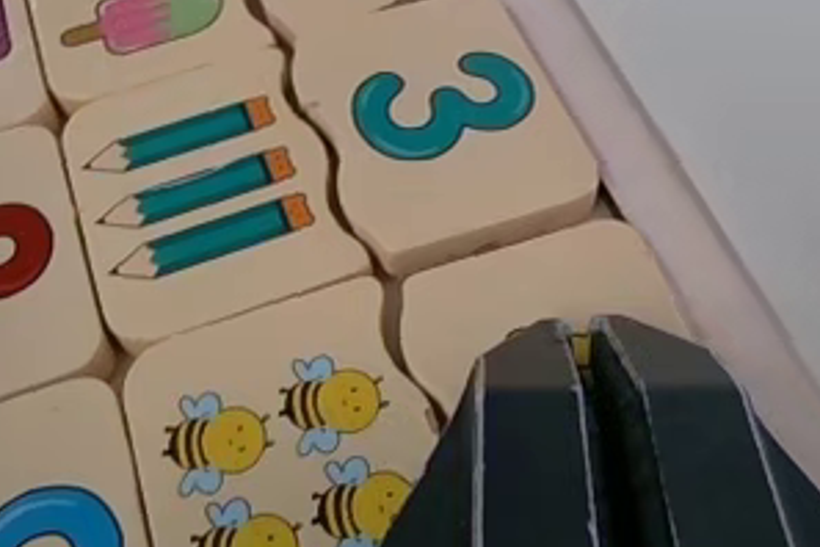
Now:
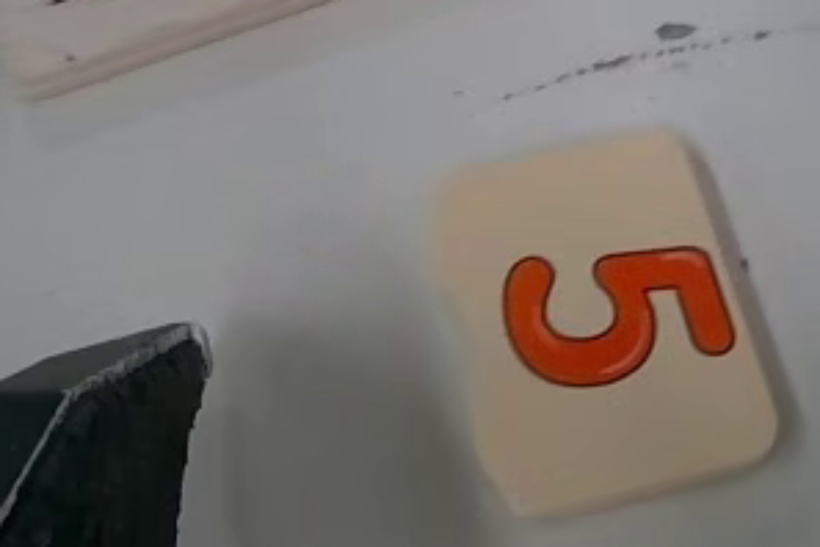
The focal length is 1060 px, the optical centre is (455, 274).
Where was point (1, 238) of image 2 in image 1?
out of view
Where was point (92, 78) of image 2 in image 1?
out of view
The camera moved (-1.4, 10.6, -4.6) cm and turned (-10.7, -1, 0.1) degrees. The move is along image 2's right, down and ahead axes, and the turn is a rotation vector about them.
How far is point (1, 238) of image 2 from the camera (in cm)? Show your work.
Same point in image 1: out of view, so can't triangulate
Estimated depth ≈ 11.3 cm
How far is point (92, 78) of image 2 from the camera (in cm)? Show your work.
Same point in image 1: out of view, so can't triangulate
Estimated depth ≈ 12.0 cm
